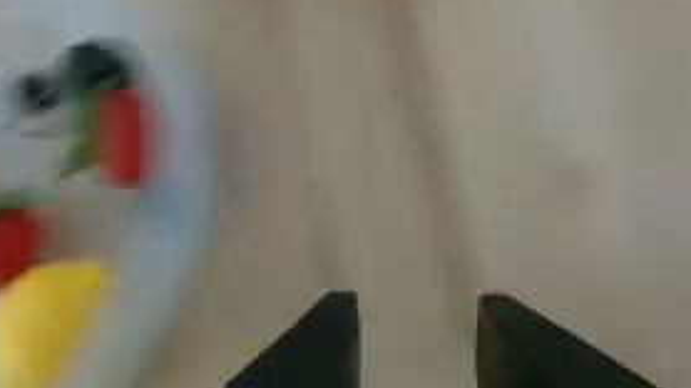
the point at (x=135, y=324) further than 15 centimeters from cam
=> yes
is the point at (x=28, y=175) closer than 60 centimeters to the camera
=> yes
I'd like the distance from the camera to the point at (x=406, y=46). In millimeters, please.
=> 259
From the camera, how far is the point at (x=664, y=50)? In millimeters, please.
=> 231
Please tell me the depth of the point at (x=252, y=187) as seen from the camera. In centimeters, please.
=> 27.1
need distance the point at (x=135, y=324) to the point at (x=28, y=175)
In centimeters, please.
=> 7.5
